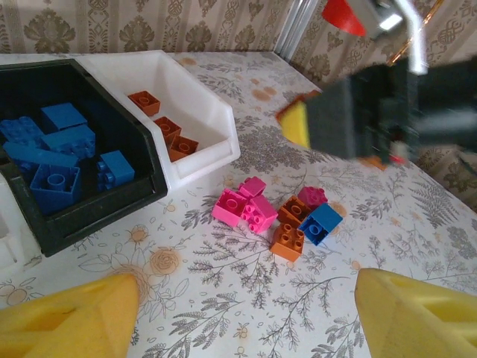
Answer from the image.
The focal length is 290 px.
Taken left-right from the claw, the blue brick at [115, 169] is located 12.1 cm left.
The approach-axis offset between the TCP and the white tray at [204, 117] is 31.5 cm.
The left-right offset of the white tray at [204, 117] with respect to the end effector is 5.2 cm left.
From the viewpoint of this photo, the blue brick at [115, 169] is 27.2 cm away.
